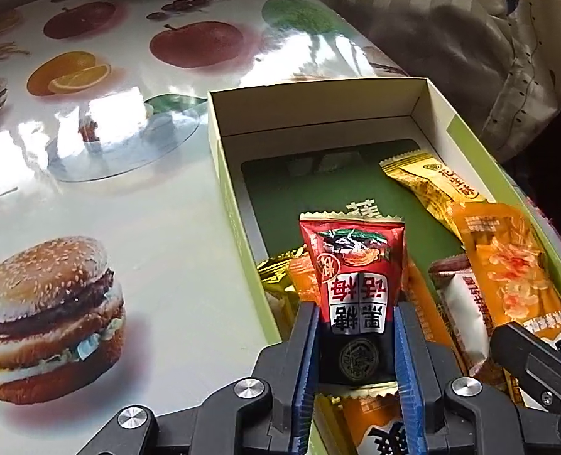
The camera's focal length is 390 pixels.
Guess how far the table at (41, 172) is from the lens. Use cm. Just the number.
21.0
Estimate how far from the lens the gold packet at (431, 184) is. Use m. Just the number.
0.199
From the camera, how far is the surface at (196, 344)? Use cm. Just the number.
16.4
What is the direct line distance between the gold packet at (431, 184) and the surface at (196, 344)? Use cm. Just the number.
14.7
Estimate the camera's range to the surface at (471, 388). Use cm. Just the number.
7.2
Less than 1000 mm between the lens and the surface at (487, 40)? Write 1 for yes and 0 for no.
1
